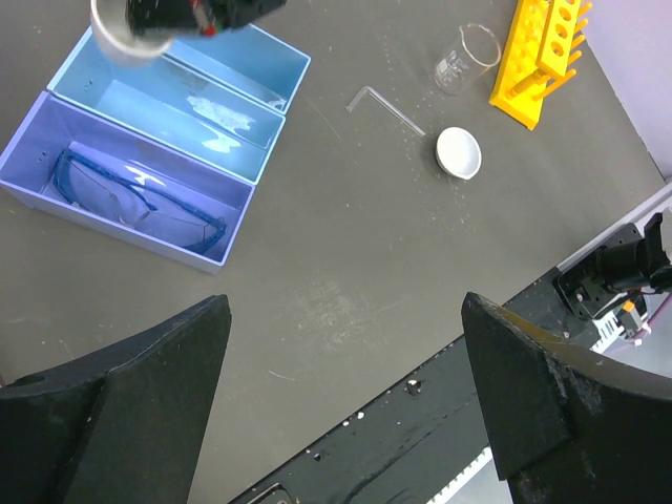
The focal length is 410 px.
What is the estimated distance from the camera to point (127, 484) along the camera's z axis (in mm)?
82

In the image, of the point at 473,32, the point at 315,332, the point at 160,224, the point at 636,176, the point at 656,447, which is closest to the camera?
the point at 656,447

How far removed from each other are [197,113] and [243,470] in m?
0.34

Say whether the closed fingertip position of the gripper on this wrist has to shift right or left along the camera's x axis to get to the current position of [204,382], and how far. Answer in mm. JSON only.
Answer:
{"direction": "left", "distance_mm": 43}

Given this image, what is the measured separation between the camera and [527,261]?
53.4 centimetres

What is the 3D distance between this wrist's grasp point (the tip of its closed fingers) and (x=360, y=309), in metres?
0.29

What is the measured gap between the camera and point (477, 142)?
1.690 ft

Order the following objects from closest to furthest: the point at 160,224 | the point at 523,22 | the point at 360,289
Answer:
the point at 160,224 < the point at 360,289 < the point at 523,22

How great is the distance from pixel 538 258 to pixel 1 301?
22.71 inches

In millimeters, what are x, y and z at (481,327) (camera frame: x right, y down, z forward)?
(44, 23, 128)

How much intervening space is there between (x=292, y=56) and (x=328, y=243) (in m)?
0.19

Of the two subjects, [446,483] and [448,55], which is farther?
[448,55]

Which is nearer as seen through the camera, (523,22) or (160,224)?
(160,224)

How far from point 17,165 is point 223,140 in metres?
0.17

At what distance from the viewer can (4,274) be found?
1.079ft

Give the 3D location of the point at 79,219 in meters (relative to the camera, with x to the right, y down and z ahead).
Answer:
(-0.213, -0.027, 0.331)

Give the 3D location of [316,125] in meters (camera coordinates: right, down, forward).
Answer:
(-0.028, -0.144, 0.462)

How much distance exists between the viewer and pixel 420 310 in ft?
1.51

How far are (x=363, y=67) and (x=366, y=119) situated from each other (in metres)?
0.07

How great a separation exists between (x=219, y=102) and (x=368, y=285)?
0.765 feet

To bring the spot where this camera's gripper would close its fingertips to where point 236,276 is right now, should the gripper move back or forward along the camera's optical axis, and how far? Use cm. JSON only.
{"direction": "forward", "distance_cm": 24.7}

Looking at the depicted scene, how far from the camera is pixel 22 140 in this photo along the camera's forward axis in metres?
0.29

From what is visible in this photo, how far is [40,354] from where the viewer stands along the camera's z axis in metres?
0.33

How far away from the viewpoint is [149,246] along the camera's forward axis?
34.6 cm

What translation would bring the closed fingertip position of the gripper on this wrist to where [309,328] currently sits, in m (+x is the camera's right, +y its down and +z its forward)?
(-0.033, 0.056, 0.262)

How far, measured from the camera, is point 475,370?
0.14 meters
